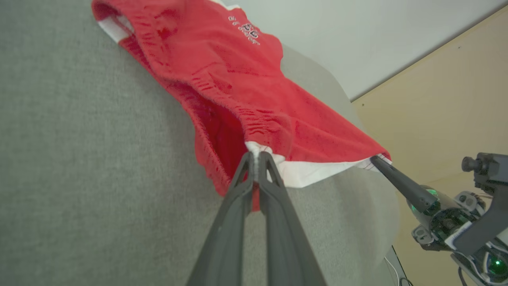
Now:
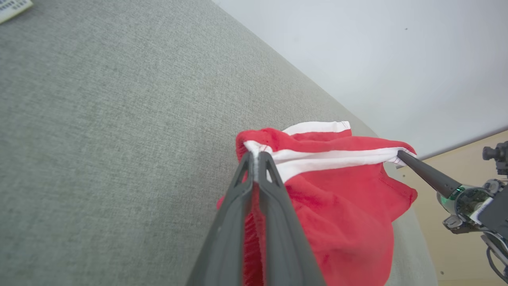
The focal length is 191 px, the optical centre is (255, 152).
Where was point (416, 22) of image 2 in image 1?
out of view
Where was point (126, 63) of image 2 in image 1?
out of view
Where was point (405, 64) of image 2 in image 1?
out of view
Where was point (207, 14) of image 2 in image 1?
out of view
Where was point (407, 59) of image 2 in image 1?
out of view
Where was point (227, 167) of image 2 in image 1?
[70, 185]
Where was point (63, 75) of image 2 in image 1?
out of view
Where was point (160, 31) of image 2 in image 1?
out of view
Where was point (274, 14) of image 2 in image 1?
out of view
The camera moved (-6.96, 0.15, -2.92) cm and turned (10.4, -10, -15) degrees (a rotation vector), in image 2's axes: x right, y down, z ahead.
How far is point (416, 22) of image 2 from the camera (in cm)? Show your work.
Same point in image 1: out of view, so can't triangulate
Estimated depth ≈ 42.2 cm
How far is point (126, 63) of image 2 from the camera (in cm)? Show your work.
Same point in image 1: out of view, so can't triangulate
Estimated depth ≈ 12.5 cm
